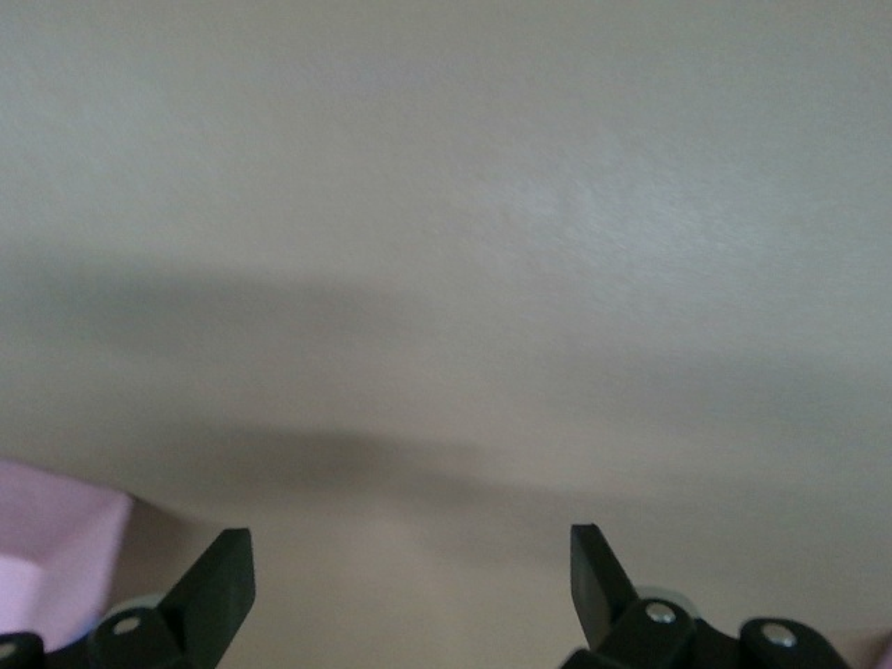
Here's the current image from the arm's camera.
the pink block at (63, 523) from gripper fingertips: 149 millimetres
